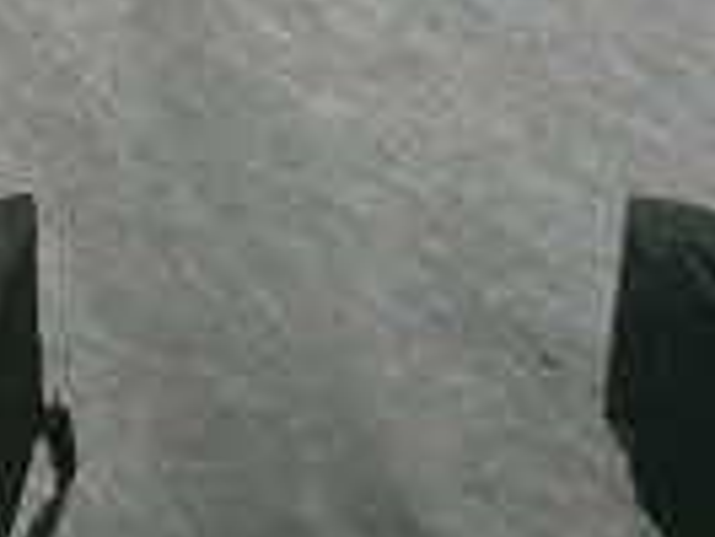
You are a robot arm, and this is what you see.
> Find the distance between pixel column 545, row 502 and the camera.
0.140 m
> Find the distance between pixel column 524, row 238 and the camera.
0.154 m
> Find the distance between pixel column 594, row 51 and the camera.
0.171 m
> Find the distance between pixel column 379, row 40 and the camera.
0.167 m
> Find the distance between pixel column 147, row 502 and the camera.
0.133 m
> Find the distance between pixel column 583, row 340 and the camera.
0.149 m
